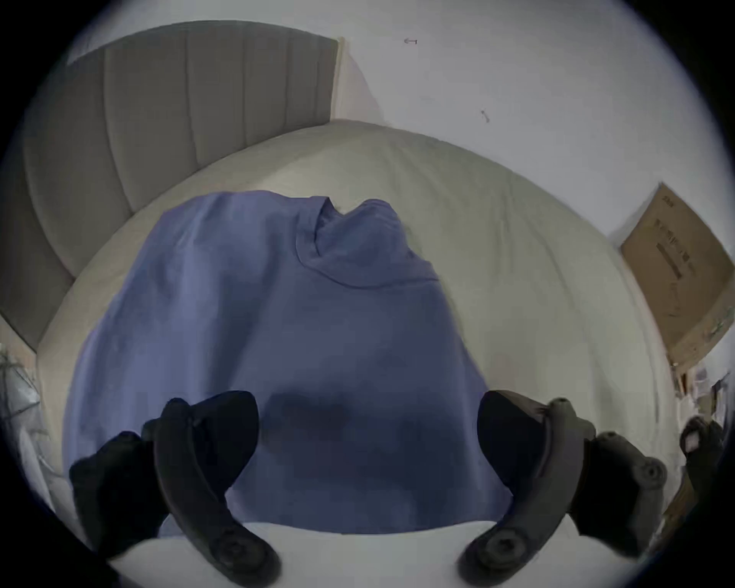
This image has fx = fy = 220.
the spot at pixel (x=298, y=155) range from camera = 351 mm
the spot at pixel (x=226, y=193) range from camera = 204 mm
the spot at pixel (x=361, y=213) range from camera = 197 mm
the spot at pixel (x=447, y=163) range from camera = 448 mm
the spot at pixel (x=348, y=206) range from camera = 245 mm
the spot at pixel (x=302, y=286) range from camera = 150 mm
